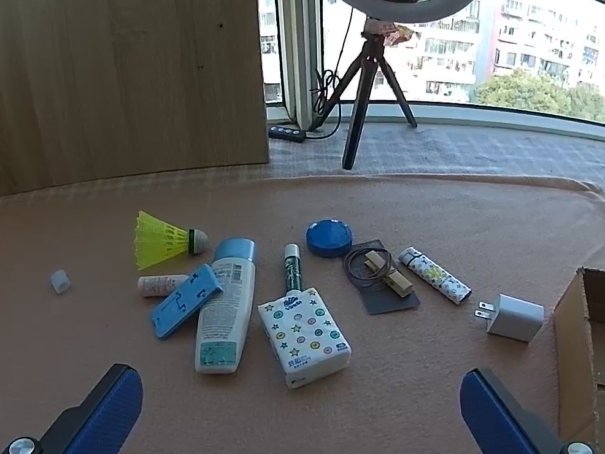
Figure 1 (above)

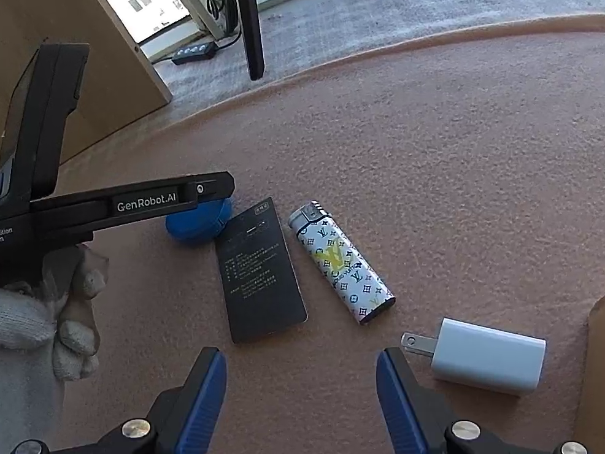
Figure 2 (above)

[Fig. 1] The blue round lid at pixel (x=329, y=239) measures 5 cm across.
